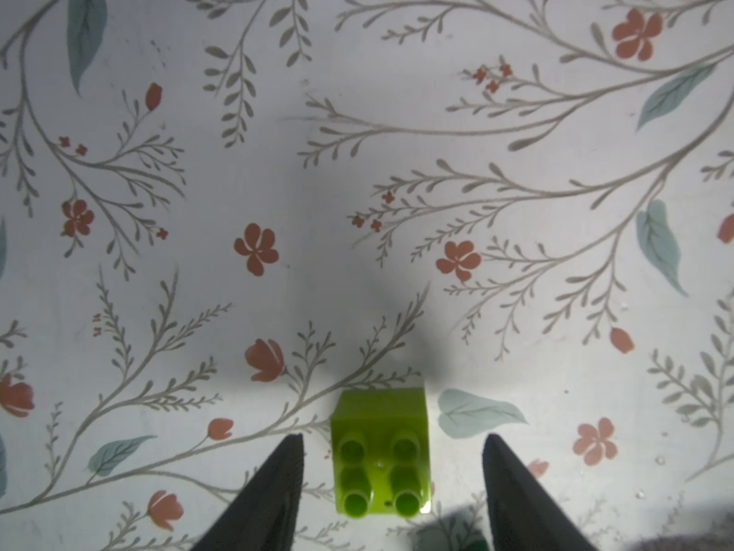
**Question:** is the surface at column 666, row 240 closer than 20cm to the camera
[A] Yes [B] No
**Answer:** A

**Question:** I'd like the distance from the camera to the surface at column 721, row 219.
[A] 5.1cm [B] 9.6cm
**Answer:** B

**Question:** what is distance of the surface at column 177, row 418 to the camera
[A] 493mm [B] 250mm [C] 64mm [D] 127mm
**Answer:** D

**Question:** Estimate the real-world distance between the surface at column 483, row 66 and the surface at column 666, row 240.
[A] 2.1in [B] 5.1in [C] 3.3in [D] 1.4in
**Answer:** C

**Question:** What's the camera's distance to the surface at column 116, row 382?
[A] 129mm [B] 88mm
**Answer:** A

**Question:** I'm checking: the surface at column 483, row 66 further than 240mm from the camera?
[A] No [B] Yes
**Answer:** A

